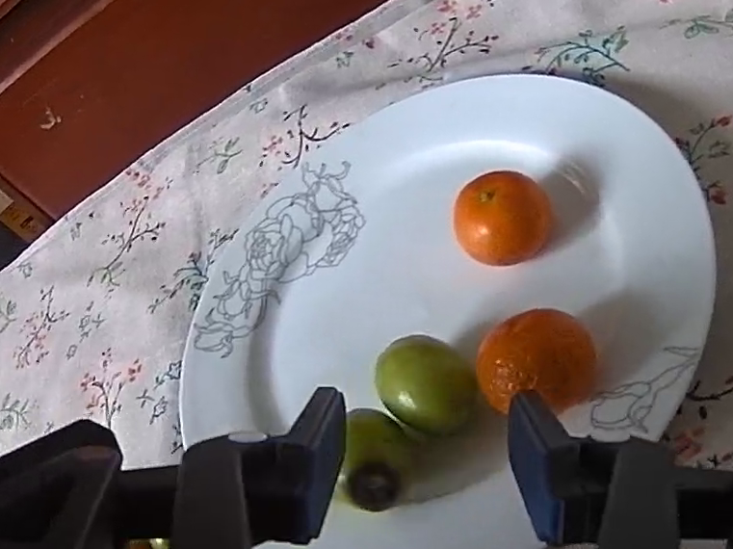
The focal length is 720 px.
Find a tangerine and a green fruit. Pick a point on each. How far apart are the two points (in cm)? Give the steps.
Tangerine: at (536, 358), depth: about 19.0 cm
Green fruit: at (424, 385), depth: about 20.7 cm
Difference across the image: about 3.2 cm
Depth difference = 20.7 - 19.0 = 1.7 cm
Distance = sqrt(difference across the image^2 + depth difference^2) = sqrt(3.2^2 + 1.7^2) = 3.6 cm
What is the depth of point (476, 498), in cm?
19.6
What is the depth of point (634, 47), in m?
0.274
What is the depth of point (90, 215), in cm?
42.0
